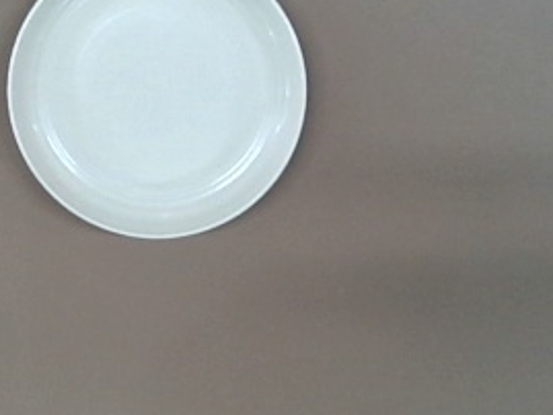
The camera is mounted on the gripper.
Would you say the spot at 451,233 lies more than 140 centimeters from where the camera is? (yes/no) no
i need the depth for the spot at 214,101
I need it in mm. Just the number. 546
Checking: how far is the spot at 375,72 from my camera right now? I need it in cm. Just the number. 56.1
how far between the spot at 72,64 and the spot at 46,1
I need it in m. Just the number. 0.048
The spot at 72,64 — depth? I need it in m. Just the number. 0.524
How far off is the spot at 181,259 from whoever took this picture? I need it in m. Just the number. 0.579
